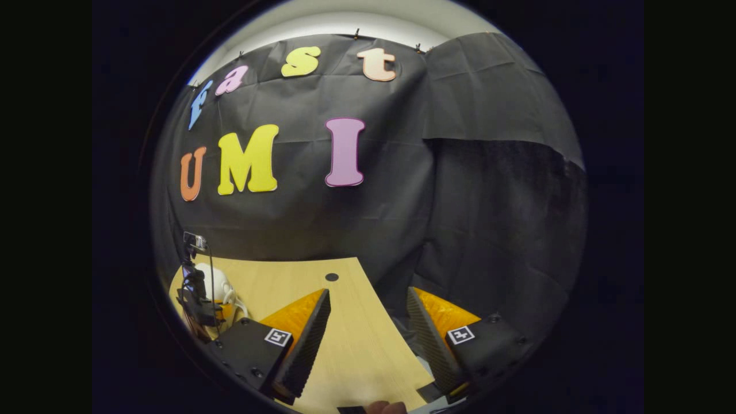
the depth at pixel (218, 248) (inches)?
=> about 25.8 in
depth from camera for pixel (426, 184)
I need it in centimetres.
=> about 91.3 cm
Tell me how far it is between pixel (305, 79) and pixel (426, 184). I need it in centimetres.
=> about 90.1 cm
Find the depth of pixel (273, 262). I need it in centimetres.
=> about 73.2 cm
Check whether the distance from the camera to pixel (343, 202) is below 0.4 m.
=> no
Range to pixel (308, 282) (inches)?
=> about 24.3 in
